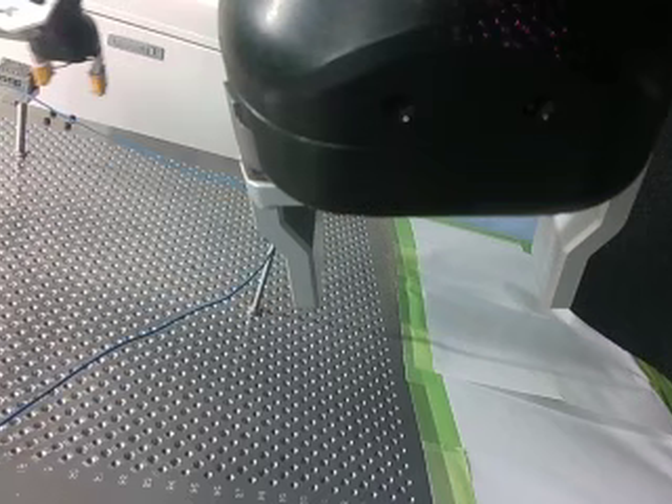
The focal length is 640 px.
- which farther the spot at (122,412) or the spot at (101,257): the spot at (101,257)
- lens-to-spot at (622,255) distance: 1010 mm
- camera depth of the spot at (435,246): 1089 mm
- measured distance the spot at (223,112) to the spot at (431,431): 1050 mm
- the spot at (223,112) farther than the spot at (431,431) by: 826 mm
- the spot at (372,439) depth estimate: 675 mm
